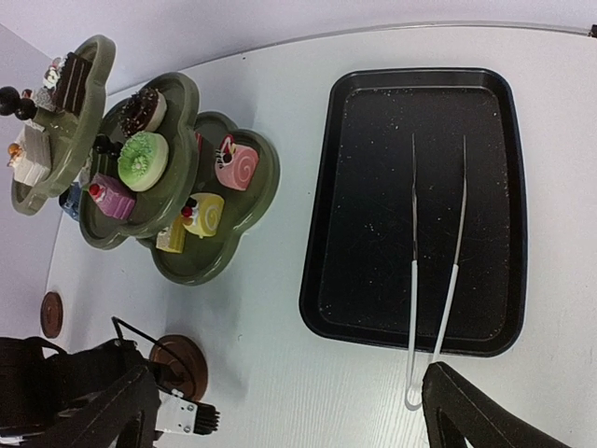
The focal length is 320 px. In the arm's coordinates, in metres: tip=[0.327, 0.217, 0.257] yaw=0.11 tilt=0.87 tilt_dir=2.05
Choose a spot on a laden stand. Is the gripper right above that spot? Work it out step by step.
Laden stand: pixel (266, 177)
Going straight down, the gripper lands at: (382, 345)
Error right in the image ≈ -0.136 m
Error up in the image ≈ 0.217 m
Image right, in the arm's axes = (cos(yaw), sin(yaw)) = (cos(0.11), sin(0.11)) = (0.994, 0.110)
Image up, in the arm's axes = (-sin(yaw), cos(yaw)) = (-0.110, 0.994)
Move = error right × image right + error up × image up = -0.136 × (0.994, 0.110) + 0.217 × (-0.110, 0.994) = (-0.159, 0.201) m
Goal = tip + move = (0.327, 0.217) + (-0.159, 0.201) = (0.168, 0.418) m
Length of the move = √((-0.159)² + 0.201²) = 0.256 m
Lined up (within 0.02 m)? 0.256 ≥ 0.02, so no
